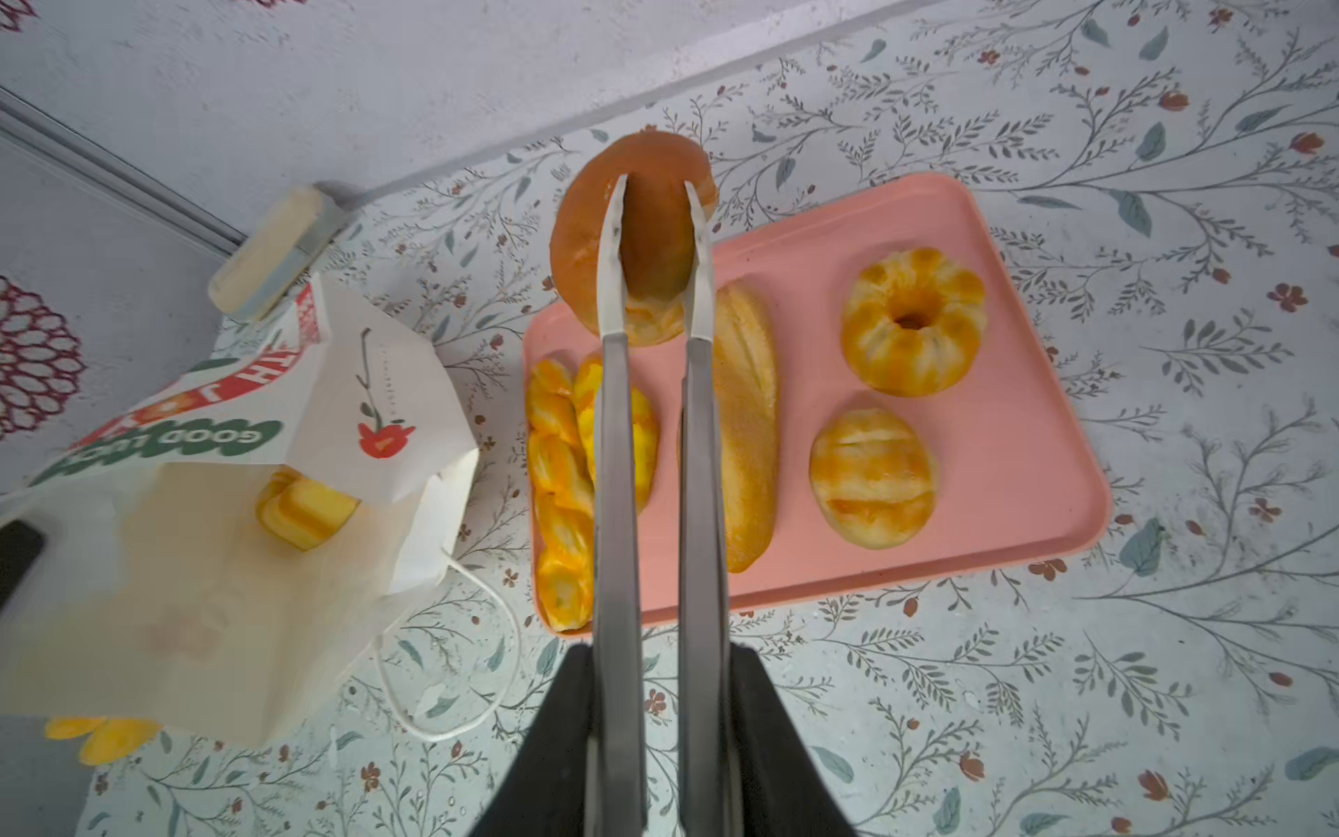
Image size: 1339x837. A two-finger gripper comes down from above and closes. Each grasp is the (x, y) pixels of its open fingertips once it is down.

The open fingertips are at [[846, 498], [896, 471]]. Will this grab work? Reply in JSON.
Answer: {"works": false, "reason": "too_narrow"}

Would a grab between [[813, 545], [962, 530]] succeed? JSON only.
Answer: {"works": false, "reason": "slips"}

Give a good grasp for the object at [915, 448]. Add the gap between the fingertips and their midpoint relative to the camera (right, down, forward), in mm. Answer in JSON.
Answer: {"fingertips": [[802, 448], [941, 517]], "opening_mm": 90, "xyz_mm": [130, 44, 301]}

